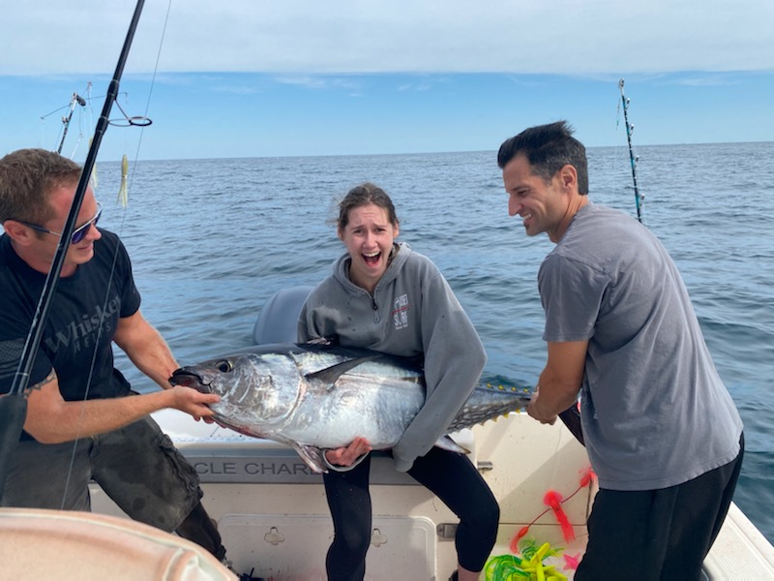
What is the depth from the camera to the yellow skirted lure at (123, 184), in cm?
269.1
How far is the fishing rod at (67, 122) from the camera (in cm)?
339.2
